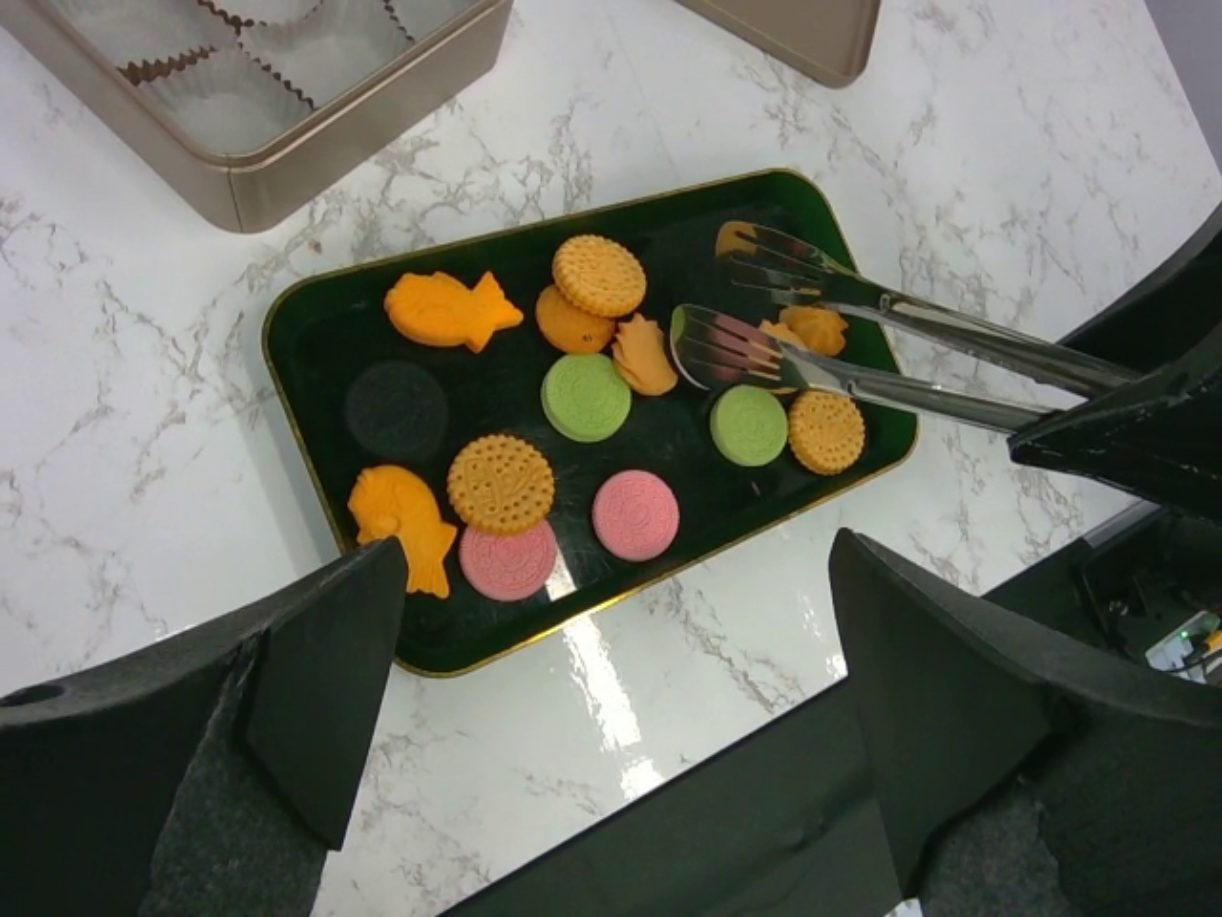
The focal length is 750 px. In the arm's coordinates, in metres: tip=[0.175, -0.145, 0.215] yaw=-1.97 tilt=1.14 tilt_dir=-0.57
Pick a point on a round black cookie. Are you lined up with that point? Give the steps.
Round black cookie: at (396, 411)
Spot straight below the gripper: (461, 600)
Offset right in the image ≈ -0.034 m
Offset up in the image ≈ 0.081 m
Image right, in the arm's axes = (cos(yaw), sin(yaw)) = (cos(-1.97), sin(-1.97)) = (-0.389, -0.921)
Image up, in the arm's axes = (-sin(yaw), cos(yaw)) = (0.921, -0.389)
Move = offset right × image right + offset up × image up = -0.034 × (-0.389, -0.921) + 0.081 × (0.921, -0.389) = (0.088, 0.000) m
Target = tip + move = (0.175, -0.145) + (0.088, 0.000) = (0.263, -0.145) m
Length of the move = √(0.088² + 0.000²) = 0.088 m
Lined up (within 0.02 m)? 0.088 ≥ 0.02, so no
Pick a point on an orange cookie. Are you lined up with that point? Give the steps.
Orange cookie: at (569, 329)
Spot straight below the gripper: (461, 600)
Offset right in the image ≈ 0.044 m
Offset up in the image ≈ 0.129 m
Image right, in the arm's axes = (cos(yaw), sin(yaw)) = (cos(-1.97), sin(-1.97)) = (-0.389, -0.921)
Image up, in the arm's axes = (-sin(yaw), cos(yaw)) = (0.921, -0.389)
Move = offset right × image right + offset up × image up = 0.044 × (-0.389, -0.921) + 0.129 × (0.921, -0.389) = (0.102, -0.091) m
Target = tip + move = (0.175, -0.145) + (0.102, -0.091) = (0.277, -0.236) m
Length of the move = √(0.102² + (-0.091)²) = 0.137 m
Lined up (within 0.02 m)? 0.137 ≥ 0.02, so no
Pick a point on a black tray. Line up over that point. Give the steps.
Black tray: at (329, 329)
Spot straight below the gripper: (461, 600)
Offset right in the image ≈ -0.065 m
Offset up in the image ≈ 0.119 m
Image right, in the arm's axes = (cos(yaw), sin(yaw)) = (cos(-1.97), sin(-1.97)) = (-0.389, -0.921)
Image up, in the arm's axes = (-sin(yaw), cos(yaw)) = (0.921, -0.389)
Move = offset right × image right + offset up × image up = -0.065 × (-0.389, -0.921) + 0.119 × (0.921, -0.389) = (0.135, 0.014) m
Target = tip + move = (0.175, -0.145) + (0.135, 0.014) = (0.310, -0.131) m
Length of the move = √(0.135² + 0.014²) = 0.136 m
Lined up to begin with (within 0.02 m)? 0.136 ≥ 0.02, so no
